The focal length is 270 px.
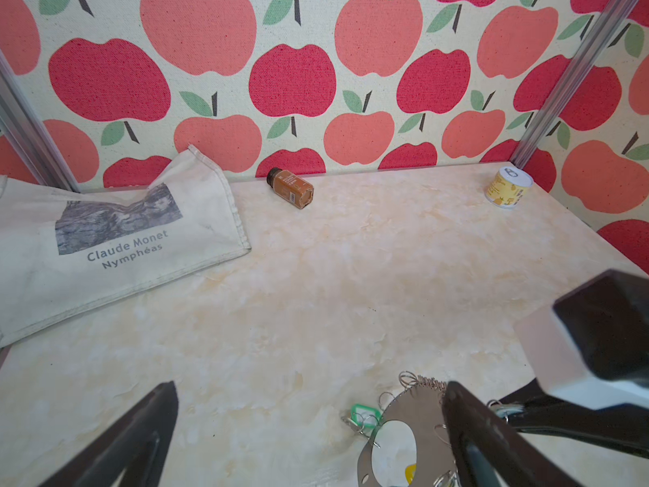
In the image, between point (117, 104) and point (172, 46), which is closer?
point (172, 46)

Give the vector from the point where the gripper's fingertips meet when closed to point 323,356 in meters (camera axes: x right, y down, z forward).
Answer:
(0.004, 0.102, 0.301)

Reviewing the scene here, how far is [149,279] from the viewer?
42.0 cm

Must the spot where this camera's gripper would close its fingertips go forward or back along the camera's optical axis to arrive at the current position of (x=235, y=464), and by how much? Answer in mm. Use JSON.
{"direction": "forward", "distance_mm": 209}

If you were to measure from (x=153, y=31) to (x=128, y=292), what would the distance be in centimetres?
40.8

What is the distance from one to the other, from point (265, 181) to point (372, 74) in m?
0.325

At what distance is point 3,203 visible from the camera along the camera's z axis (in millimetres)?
390

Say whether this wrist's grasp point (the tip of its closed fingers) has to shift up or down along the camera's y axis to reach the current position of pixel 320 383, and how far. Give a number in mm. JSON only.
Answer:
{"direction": "down", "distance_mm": 127}

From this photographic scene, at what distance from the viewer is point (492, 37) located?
2.038 ft

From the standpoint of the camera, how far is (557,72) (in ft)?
2.391

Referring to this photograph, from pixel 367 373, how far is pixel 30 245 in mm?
486

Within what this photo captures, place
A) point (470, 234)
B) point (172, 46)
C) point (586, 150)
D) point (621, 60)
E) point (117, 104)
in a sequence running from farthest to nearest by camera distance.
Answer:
point (586, 150) → point (621, 60) → point (470, 234) → point (117, 104) → point (172, 46)

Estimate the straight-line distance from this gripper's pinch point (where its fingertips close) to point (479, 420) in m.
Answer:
0.052

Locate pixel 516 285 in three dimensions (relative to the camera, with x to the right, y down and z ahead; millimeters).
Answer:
(356, 72, 531)

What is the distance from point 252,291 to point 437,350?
0.300m

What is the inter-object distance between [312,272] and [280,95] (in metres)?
0.359

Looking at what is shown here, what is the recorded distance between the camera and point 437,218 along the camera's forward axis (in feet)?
2.063

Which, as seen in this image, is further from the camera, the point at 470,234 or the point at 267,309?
the point at 470,234

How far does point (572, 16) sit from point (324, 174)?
639mm

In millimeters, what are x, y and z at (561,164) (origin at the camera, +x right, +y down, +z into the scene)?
(647, -204, 785)

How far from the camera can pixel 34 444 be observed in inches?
11.28

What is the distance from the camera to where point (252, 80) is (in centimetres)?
53.4

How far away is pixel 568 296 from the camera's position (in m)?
0.119

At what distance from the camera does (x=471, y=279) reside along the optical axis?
0.527 m

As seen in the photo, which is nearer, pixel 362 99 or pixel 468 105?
pixel 362 99

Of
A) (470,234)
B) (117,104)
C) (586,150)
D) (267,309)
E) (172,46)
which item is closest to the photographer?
(267,309)

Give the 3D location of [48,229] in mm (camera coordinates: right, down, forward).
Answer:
(-386, -19, 357)
